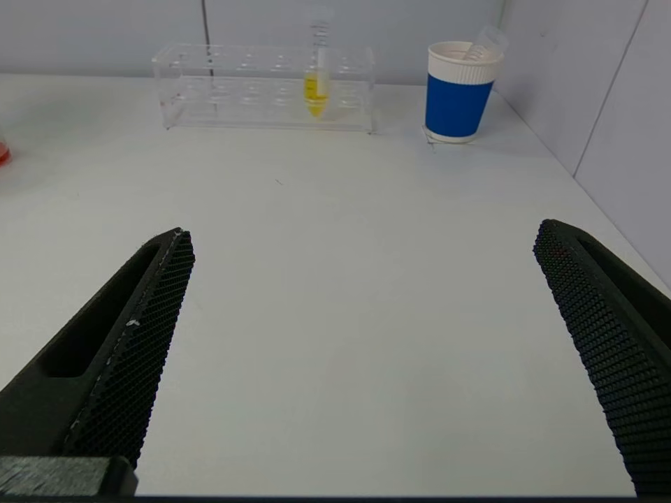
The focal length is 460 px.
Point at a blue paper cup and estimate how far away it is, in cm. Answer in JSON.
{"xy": [460, 77], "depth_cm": 45.3}
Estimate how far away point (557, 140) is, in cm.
48.9
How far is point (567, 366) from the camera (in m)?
0.269
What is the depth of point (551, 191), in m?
0.434
